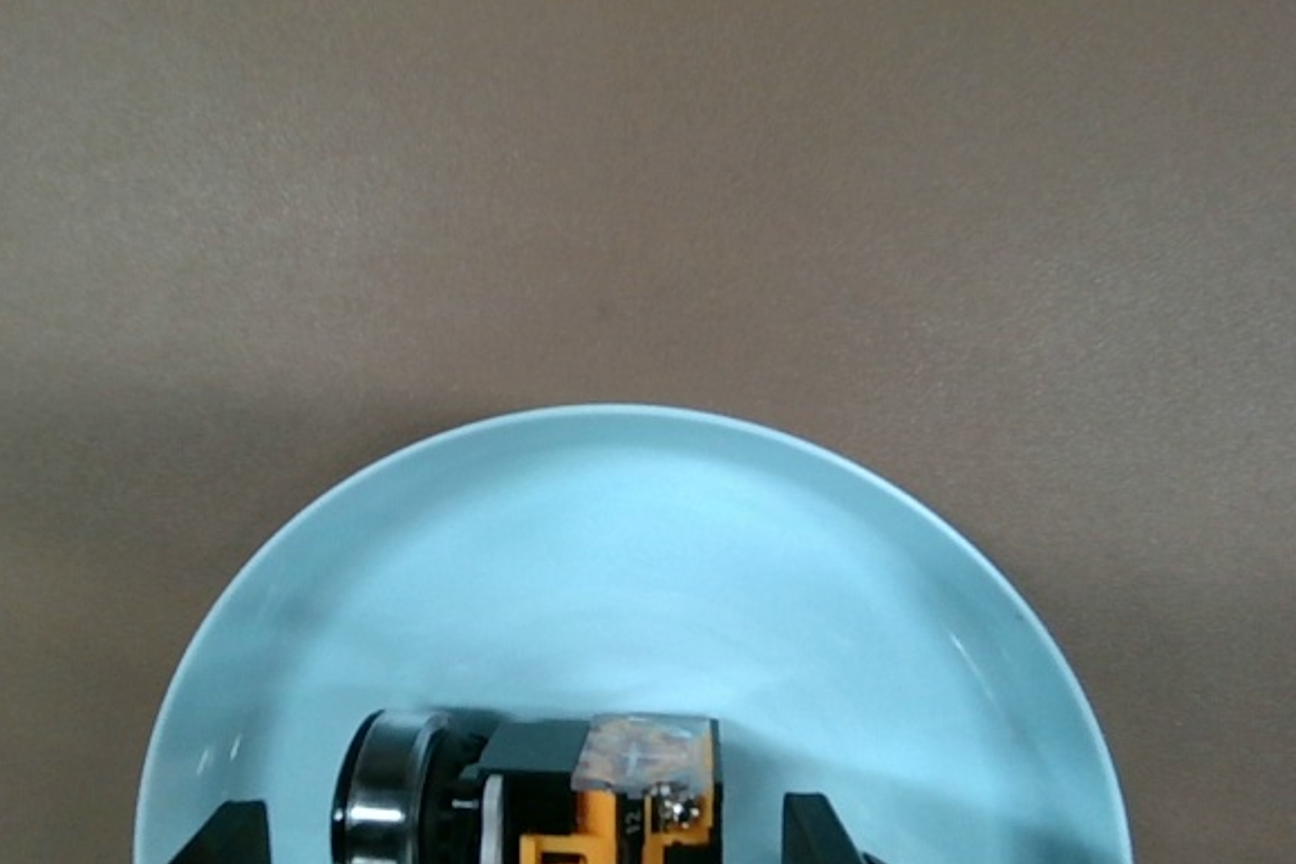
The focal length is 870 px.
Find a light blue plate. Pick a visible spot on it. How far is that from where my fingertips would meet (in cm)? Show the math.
Where the fingertips would meet: pixel (532, 814), depth ≈ 16.4 cm
Light blue plate: pixel (583, 560), depth ≈ 17.1 cm
Ahead = object depth − fingertip depth = 17.1 − 16.4 = 0.7 cm
Right of the fingertips ≈ 1.0 cm
Down from the fingertips ≈ -4.8 cm
Distance = √(ahead² + right² + down²) = √(0.7² + 1.0² + (-4.8)²) = 5.0 cm
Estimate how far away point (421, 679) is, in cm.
17.6
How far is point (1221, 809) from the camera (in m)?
0.17
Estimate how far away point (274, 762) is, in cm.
17.8
